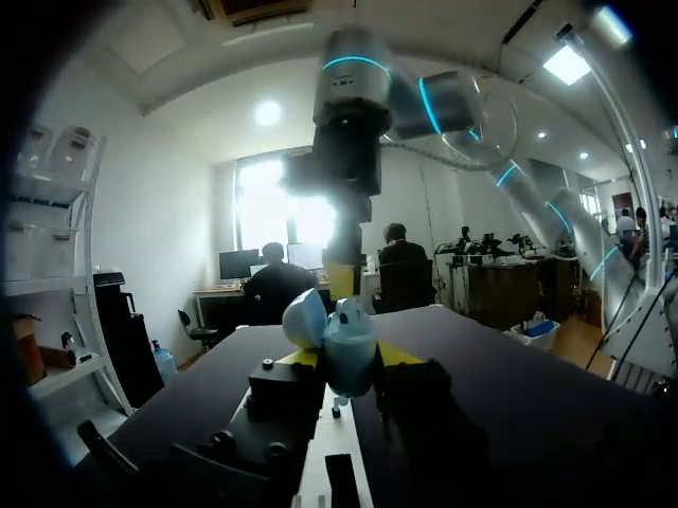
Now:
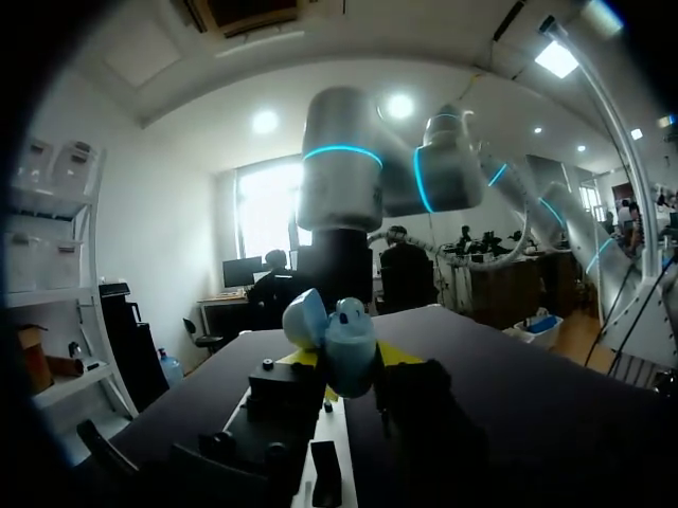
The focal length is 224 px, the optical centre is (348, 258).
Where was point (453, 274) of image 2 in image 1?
[451, 274]
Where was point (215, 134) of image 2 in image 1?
[217, 124]
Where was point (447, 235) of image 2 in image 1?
[446, 235]
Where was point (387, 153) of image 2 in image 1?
moved
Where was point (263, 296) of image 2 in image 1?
[259, 290]
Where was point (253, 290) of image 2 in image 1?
[250, 283]
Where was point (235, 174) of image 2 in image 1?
[235, 165]
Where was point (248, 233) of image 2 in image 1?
[246, 225]
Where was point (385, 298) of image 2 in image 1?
[382, 296]
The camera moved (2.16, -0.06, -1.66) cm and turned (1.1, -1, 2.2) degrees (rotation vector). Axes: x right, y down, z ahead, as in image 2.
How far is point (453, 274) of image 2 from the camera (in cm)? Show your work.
Match in image 1: (451, 274)
Lens distortion: too large to triangulate
Depth ≈ 237.5 cm
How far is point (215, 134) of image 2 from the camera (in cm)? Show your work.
Match in image 1: (217, 124)
Lens distortion: too large to triangulate
Depth ≈ 187.8 cm
